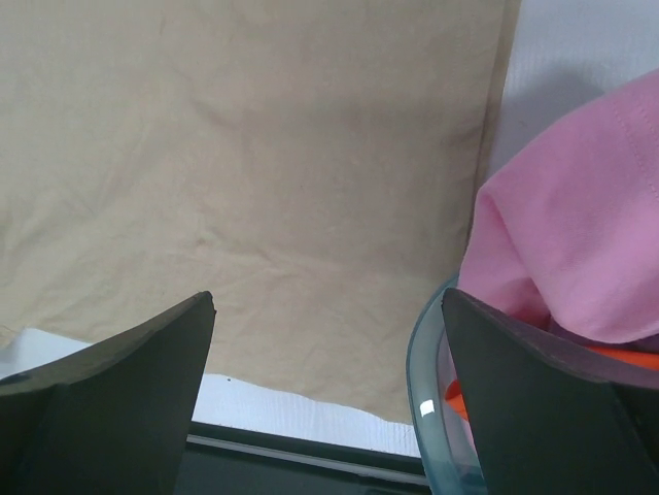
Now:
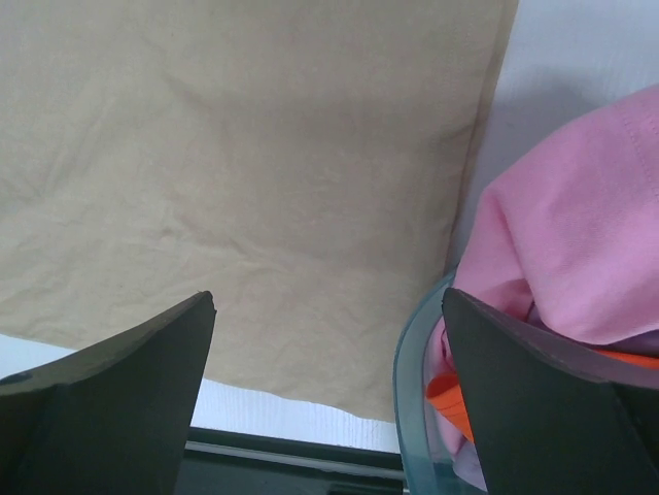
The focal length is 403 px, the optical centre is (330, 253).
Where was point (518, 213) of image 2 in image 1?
[512, 210]
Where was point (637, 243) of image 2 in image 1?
[638, 236]
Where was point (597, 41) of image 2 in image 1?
[610, 31]
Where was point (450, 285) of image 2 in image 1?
[453, 285]
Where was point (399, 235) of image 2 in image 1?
[416, 238]
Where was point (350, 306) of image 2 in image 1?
[372, 310]
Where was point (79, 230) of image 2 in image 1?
[126, 243]
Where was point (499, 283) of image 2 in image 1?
[504, 281]
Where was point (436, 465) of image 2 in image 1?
[461, 471]
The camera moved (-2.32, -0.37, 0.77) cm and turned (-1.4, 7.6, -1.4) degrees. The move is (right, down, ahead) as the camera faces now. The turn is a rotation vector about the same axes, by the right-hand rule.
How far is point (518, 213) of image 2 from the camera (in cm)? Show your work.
Match in image 1: (512, 210)
Lens distortion: small
Without the rotation = (512, 210) rotated by (1.4, -7.6, 1.4) degrees = (452, 206)
Parallax in x = 452 - 518 = -66 px
Pixels from centre = 452 - 330 = 122 px
Depth = (focal length * move right - pixels from centre * move ahead) / parallax = (403 * (-2.32) - 122 * 0.77) / (-66) = (-934.96 - 93.94) / (-66) = -1028.9 / (-66) = 15.6 cm
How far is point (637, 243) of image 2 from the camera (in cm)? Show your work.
Match in image 1: (638, 236)
Lens distortion: small
Without the rotation = (638, 236) rotated by (1.4, -7.6, 1.4) degrees = (561, 234)
Parallax in x = 561 - 637 = -76 px
Pixels from centre = 561 - 330 = 231 px
Depth = (focal length * move right - pixels from centre * move ahead) / parallax = (403 * (-2.32) - 231 * 0.77) / (-76) = (-934.96 - 177.87) / (-76) = -1112.83 / (-76) = 14.6 cm
